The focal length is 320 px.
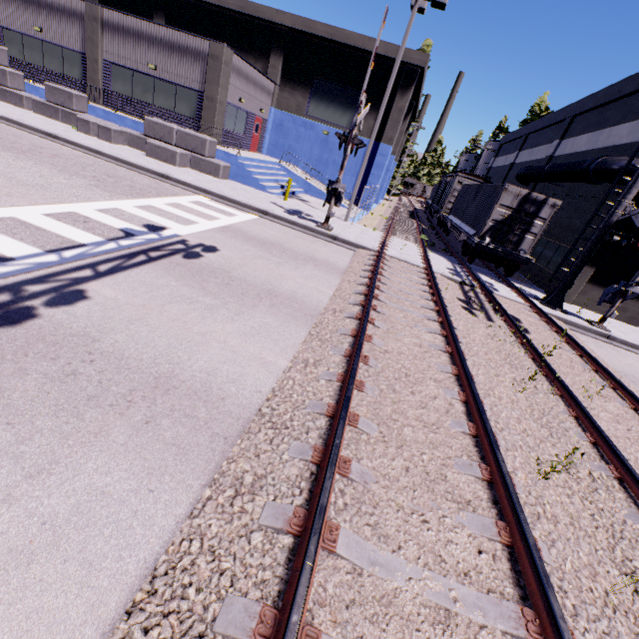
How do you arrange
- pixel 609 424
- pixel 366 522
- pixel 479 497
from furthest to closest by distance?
pixel 609 424 > pixel 479 497 > pixel 366 522

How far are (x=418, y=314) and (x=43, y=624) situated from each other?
8194 millimetres

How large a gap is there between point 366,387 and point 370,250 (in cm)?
976

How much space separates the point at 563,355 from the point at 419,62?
882 inches

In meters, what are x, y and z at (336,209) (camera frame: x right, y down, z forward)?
(1.22, -7.69, 22.27)

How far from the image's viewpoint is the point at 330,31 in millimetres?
22250

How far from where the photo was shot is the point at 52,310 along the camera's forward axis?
4668 mm

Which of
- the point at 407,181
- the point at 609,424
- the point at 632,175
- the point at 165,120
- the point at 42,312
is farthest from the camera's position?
the point at 407,181

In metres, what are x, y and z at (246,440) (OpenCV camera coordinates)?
(-0.82, 1.36, 3.59)

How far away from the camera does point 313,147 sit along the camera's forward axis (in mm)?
26234

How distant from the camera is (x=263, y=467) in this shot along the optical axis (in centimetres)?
331

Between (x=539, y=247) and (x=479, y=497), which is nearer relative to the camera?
(x=479, y=497)

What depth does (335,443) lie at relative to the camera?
11.4 ft

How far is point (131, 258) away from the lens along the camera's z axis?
6863 millimetres

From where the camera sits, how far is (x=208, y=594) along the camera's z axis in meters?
2.29

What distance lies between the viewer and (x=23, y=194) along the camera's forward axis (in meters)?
8.21

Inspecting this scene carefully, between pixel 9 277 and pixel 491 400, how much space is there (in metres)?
8.30

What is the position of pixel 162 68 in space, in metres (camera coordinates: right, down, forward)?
(-9.33, -14.90, 18.95)

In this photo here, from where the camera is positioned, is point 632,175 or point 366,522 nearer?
point 366,522

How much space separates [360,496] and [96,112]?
83.3 feet

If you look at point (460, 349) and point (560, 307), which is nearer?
point (460, 349)

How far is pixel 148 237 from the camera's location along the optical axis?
8.16 m

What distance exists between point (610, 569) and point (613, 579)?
0.12 m
